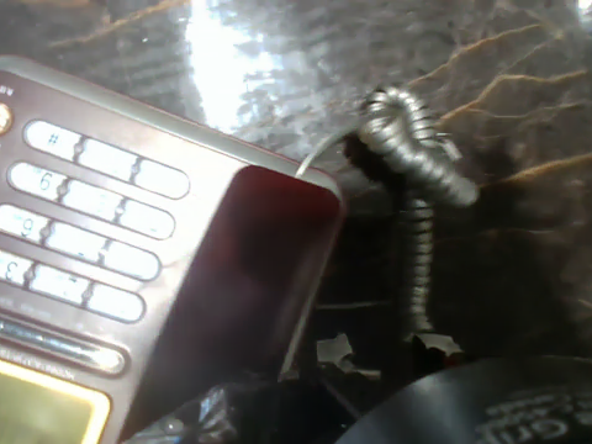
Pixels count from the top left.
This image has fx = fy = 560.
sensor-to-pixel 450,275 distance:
0.285m
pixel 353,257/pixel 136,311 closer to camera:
Pixel 136,311
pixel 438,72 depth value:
0.272m
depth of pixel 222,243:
0.240m
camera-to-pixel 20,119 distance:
0.228m
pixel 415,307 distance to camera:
0.253m
